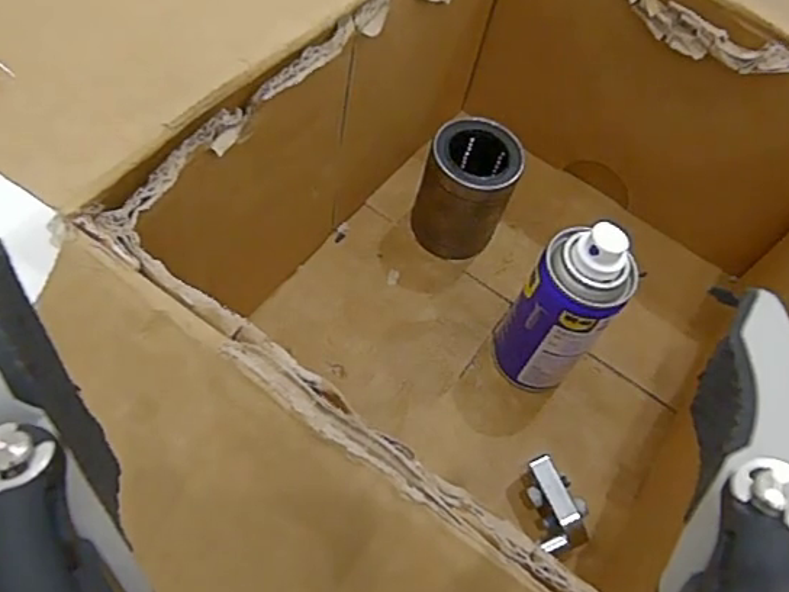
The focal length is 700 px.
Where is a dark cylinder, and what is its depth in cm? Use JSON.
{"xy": [467, 187], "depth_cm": 36.0}
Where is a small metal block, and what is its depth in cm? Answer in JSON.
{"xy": [559, 499], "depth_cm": 32.4}
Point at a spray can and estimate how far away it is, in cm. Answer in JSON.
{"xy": [564, 309], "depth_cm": 31.4}
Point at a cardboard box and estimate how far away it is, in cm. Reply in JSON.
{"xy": [692, 138], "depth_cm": 39.9}
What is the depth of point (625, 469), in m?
0.360
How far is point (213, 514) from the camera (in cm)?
19.4
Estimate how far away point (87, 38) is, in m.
0.249
